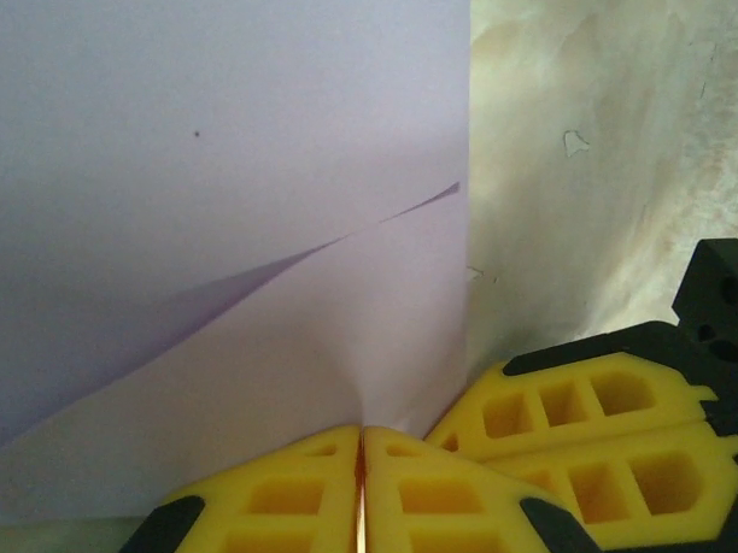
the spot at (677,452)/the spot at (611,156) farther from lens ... The spot at (611,156).
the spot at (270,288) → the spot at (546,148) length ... 3.2 inches.
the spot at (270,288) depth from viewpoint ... 2.8 inches.
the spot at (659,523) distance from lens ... 3.1 inches.
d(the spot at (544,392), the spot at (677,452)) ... 1.1 inches.
